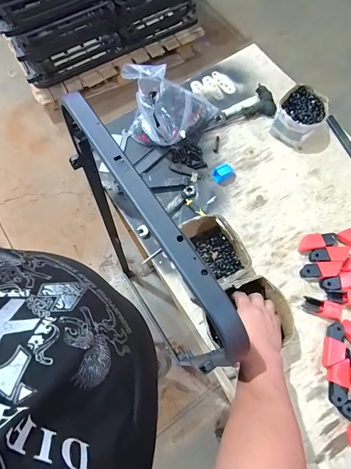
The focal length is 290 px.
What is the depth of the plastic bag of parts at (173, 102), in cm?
75.1
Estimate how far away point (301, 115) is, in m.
0.725
